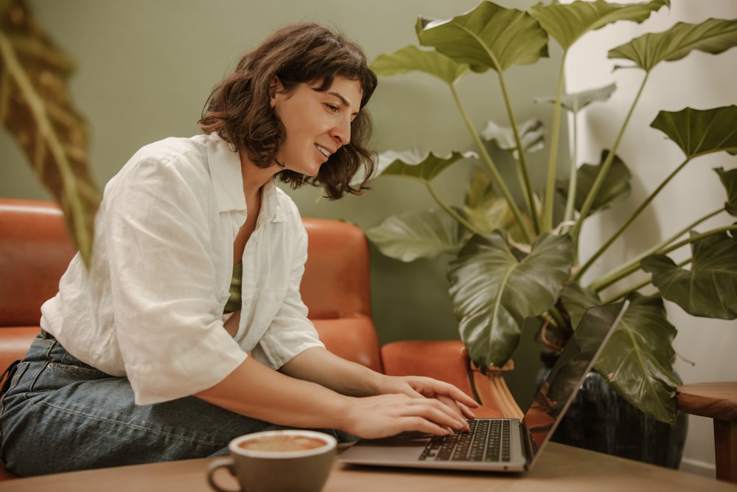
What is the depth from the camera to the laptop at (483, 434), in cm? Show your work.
Edge pixels: (345, 463), (628, 301)
True span across the line of sight ≈ 43.7 cm
Span in pixels = √((628 − 345)² + (463 − 301)²) = 326 px
Focal length ≈ 610 px
Distance = focal length × true span / span in pixels = 610 × 43.7 / 326 = 81.8 cm
